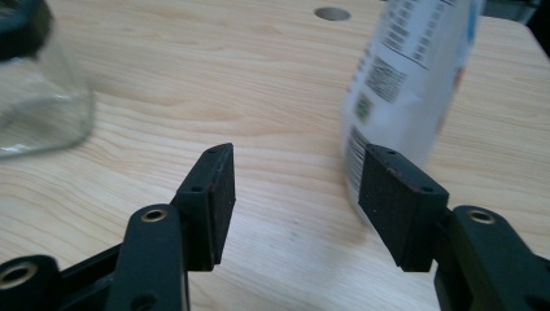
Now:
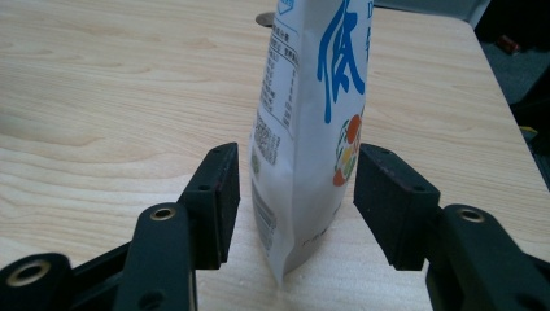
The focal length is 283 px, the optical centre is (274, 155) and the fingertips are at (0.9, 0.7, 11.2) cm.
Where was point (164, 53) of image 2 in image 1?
[233, 36]
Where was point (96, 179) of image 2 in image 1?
[187, 132]
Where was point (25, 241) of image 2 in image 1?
[133, 176]
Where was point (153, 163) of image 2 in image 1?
[237, 123]
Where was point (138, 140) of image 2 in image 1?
[220, 104]
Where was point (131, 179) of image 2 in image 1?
[219, 134]
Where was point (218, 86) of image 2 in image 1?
[287, 65]
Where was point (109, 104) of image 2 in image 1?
[190, 74]
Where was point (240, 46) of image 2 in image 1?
[302, 33]
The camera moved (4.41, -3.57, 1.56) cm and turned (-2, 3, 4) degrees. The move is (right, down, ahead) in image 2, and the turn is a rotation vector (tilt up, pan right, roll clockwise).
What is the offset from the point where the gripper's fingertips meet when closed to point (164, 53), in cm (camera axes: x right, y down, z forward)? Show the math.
Match in image 1: (233, 36)
Lens distortion: small
Corrected for the turn = (233, 36) rotated by (2, -3, -4) degrees = (208, 27)
Parallax in x = 208 - 164 = 44 px
Pixels from centre = 208 - 274 = -66 px
Depth = (focal length · move right - pixels from centre · move ahead) / parallax = (283 · 4.41 - (-66) · 1.56) / 44 = (1248.03 - (-102.96)) / 44 = 1350.99 / 44 = 30.7 cm
Right of the camera ≈ -12.1 cm
Down from the camera ≈ -11.1 cm
From the fingertips = (right, down, depth) - fingertips = (-12.1, -11.1, 30.7) - (0.9, 0.7, 11.2) = (-13.0, -11.8, 19.5) cm
If I closed now, would that point be between the fingertips? no
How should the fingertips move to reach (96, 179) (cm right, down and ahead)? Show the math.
Match in image 1: (187, 132)
Lens distortion: small
Corrected for the turn = (187, 132) rotated by (2, -3, -4) degrees = (168, 128)
Parallax in x = 168 - 96 = 72 px
Pixels from centre = 168 - 274 = -106 px
Depth = (focal length · move right - pixels from centre · move ahead) / parallax = (283 · 4.41 - (-106) · 1.56) / 72 = (1248.03 - (-165.36)) / 72 = 1413.39 / 72 = 19.6 cm
Right of the camera = (x - centre x) · depth / focal length = (96 - 274) · 19.6 / 283 = -12.3 cm
Down from the camera = (y - centre y) · depth / focal length = (179 - 155) · 19.6 / 283 = 1.7 cm
From the fingertips = (right, down, depth) - fingertips = (-12.3, 1.7, 19.6) - (0.9, 0.7, 11.2) = (-13.2, 1.0, 8.4) cm
If I closed now, would that point be between the fingertips? no
